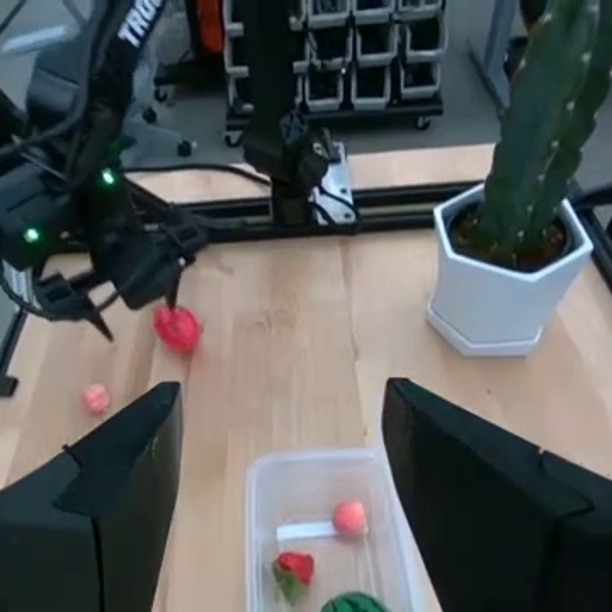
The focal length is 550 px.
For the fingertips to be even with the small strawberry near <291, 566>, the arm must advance 10in.
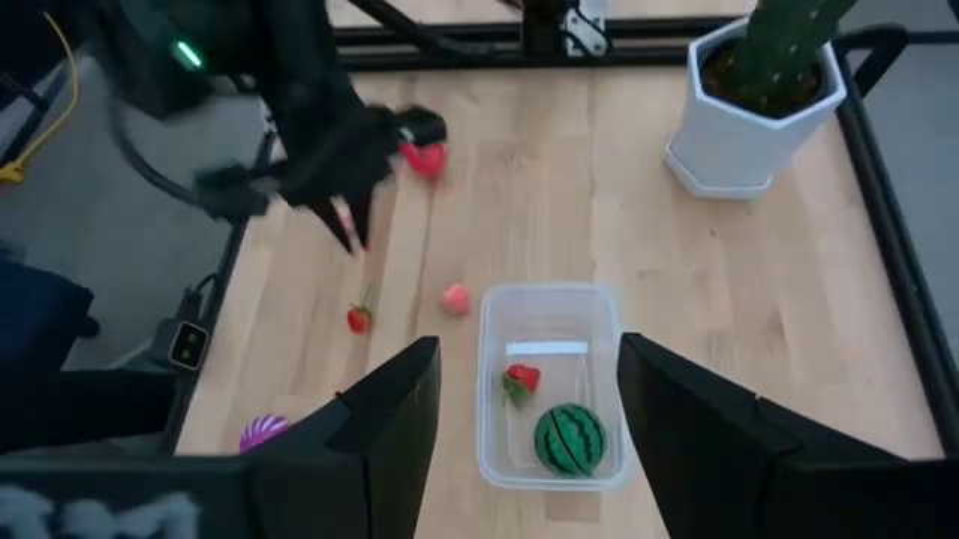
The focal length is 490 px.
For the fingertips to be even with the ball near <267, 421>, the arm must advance 11in.
